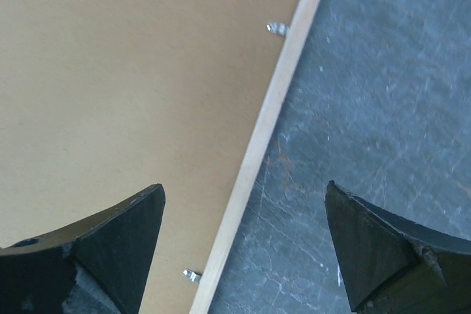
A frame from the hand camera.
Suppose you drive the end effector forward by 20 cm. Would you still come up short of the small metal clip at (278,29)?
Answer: No.
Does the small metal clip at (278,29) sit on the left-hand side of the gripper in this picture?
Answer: No.
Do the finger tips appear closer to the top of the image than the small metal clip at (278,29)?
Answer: No.
